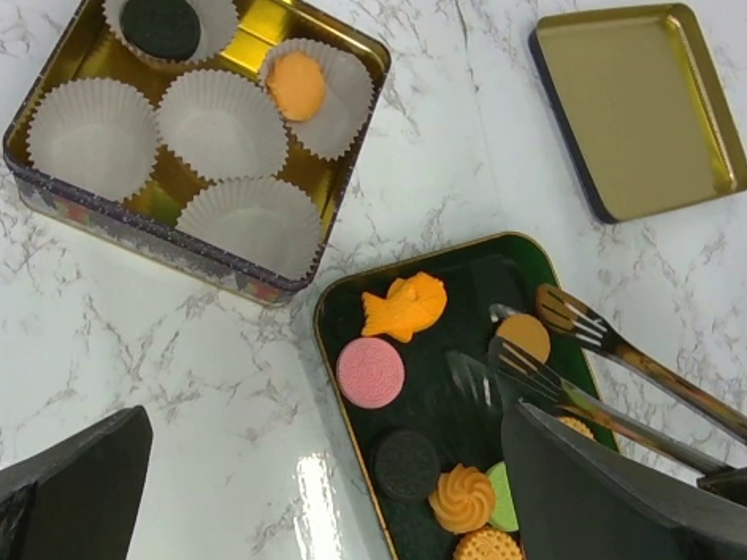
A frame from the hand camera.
Trimming the picture from its left side, which would disappear sooner: the round orange cookie at (487, 554) or the paper cup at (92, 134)?

The paper cup.

To make space for a caption beside the paper cup, away from the pink cookie at (371, 370), should the image be padded on the right or left edge?

Left.

With x increasing toward the image's left edge, which of the pink cookie at (371, 370) or the round orange cookie at (487, 554) has the smaller x?

The round orange cookie.

Sliding a ruler held flat across the picture from its top edge downward, which of the paper cup or the pink cookie at (371, 370) does the ruler reach first?

The paper cup.

